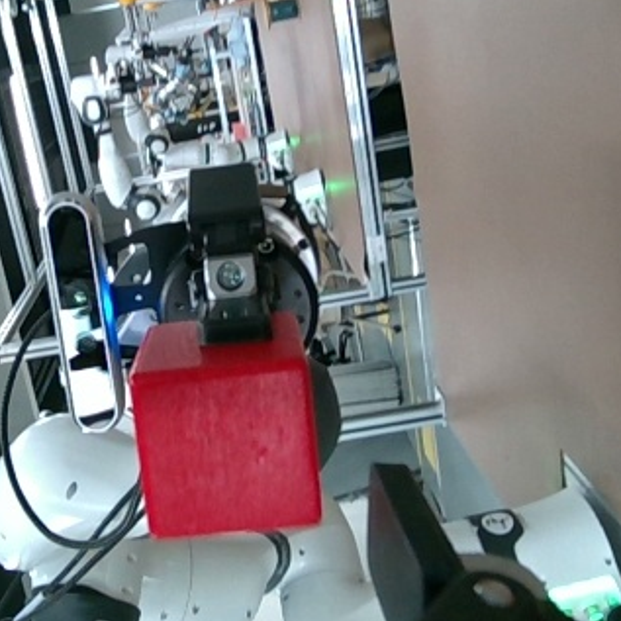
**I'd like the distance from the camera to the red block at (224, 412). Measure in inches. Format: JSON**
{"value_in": 8.7}

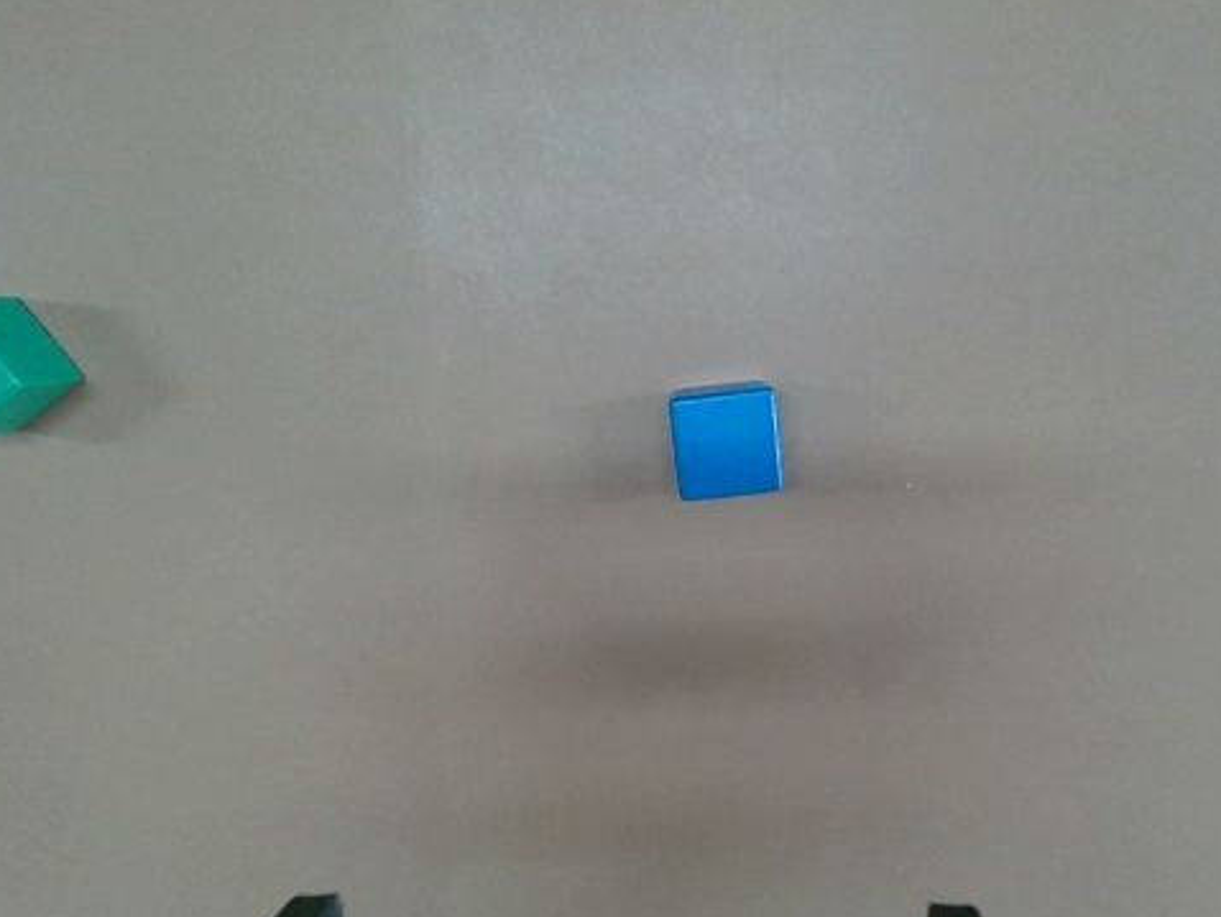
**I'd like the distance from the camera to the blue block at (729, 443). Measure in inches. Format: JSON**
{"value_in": 18.5}

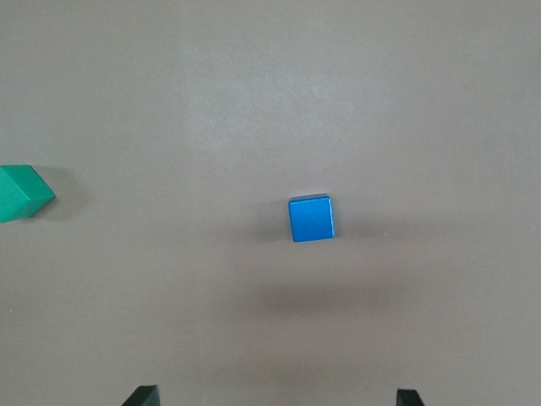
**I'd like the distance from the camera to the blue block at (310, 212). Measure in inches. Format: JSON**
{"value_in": 18.7}

